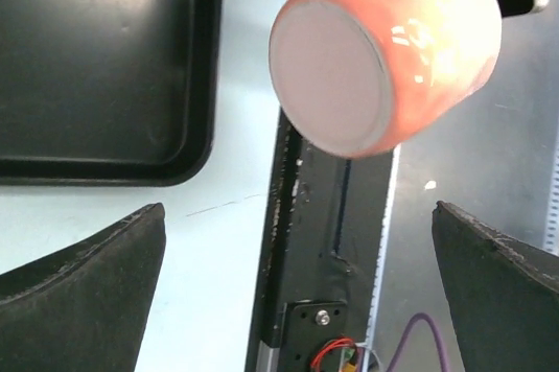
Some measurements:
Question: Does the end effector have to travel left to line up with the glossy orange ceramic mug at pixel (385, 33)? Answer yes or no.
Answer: no

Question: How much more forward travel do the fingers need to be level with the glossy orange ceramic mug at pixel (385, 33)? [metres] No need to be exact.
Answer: Estimated 0.07 metres.

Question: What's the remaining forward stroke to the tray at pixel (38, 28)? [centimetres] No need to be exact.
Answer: Roughly 18 centimetres.

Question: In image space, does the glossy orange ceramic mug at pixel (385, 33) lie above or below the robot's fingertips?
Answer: In the picture, the glossy orange ceramic mug at pixel (385, 33) is above the robot's fingertips.

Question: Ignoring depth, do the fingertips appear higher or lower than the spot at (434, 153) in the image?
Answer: The fingertips are lower in the image.

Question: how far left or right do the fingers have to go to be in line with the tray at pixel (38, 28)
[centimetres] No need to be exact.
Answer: Just about 18 centimetres to the left.

